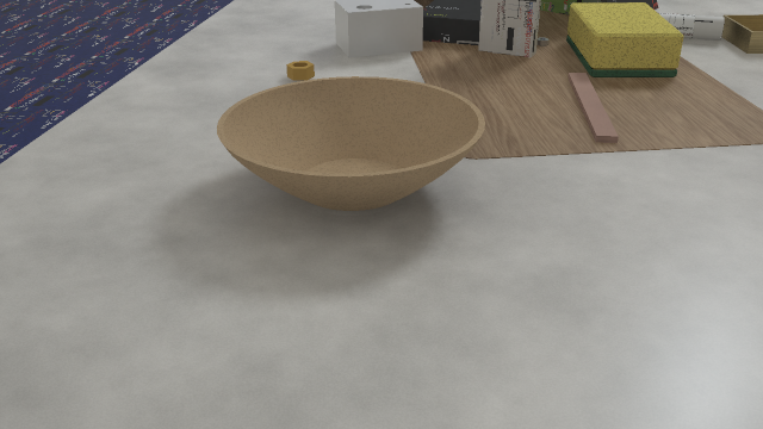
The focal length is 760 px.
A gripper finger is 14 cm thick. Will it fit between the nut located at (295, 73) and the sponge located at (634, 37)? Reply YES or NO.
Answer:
YES
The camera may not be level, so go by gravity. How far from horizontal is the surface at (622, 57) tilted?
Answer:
90 deg
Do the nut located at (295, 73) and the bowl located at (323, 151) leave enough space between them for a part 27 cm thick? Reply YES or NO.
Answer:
NO
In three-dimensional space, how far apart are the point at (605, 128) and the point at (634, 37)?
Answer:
13 cm
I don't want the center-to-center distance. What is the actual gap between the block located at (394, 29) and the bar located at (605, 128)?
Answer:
14 cm
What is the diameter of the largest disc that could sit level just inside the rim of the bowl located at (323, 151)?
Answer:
14 cm
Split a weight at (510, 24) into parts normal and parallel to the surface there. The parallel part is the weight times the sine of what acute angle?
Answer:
90 deg
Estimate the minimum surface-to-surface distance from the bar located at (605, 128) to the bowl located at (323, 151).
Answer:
10 cm
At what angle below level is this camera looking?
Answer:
29 deg
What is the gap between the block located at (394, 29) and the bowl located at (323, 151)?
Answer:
17 cm
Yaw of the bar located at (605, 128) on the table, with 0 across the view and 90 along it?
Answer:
86 deg
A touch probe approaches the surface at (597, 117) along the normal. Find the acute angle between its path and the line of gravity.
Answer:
0 deg
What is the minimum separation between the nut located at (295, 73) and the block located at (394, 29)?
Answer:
5 cm
